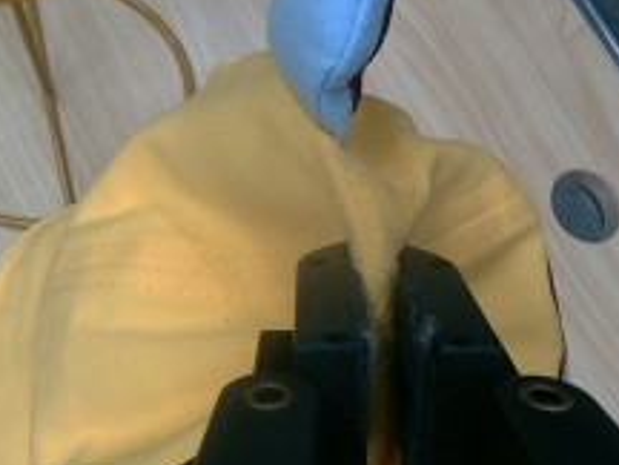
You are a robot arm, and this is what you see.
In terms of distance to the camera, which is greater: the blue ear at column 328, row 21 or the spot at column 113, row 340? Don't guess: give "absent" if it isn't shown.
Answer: The spot at column 113, row 340
